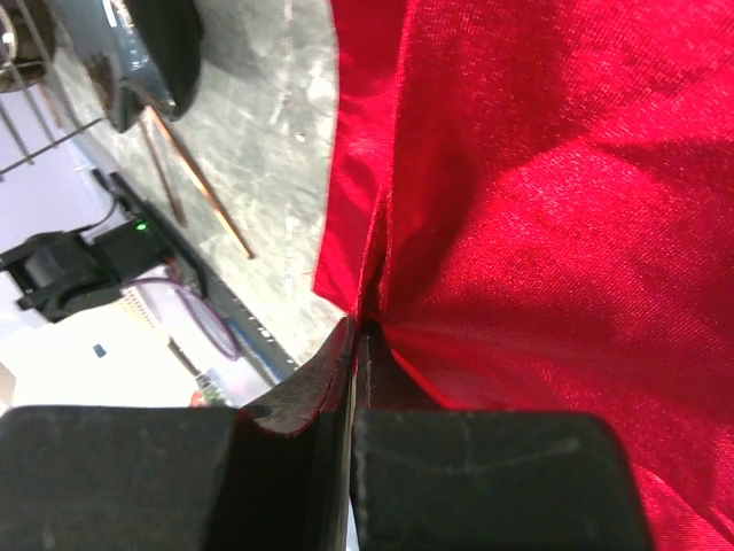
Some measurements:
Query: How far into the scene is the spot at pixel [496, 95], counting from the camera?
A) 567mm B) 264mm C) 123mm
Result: C
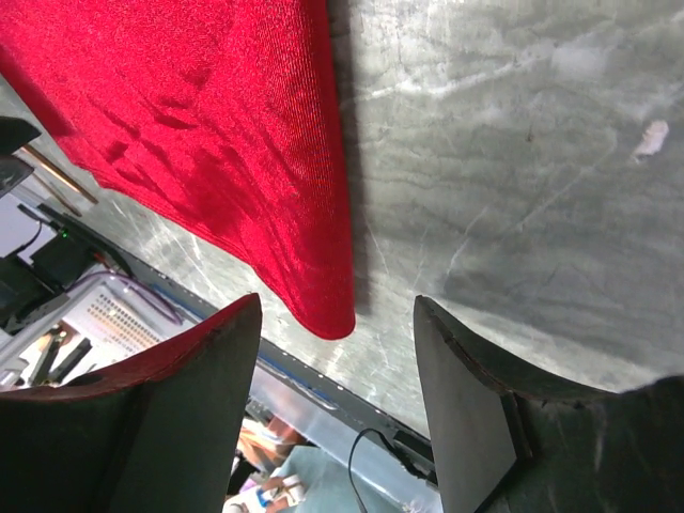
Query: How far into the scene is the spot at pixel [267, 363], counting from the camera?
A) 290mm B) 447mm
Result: B
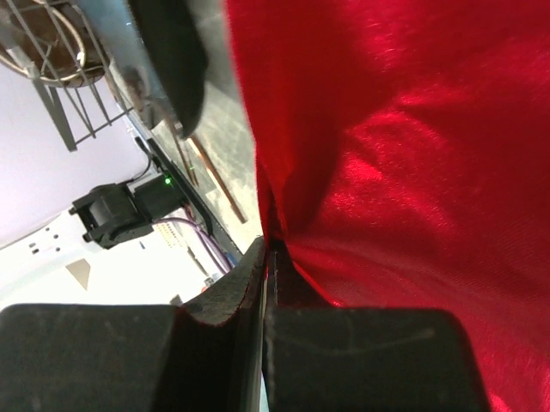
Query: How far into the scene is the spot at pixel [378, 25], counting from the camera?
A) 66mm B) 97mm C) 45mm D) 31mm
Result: B
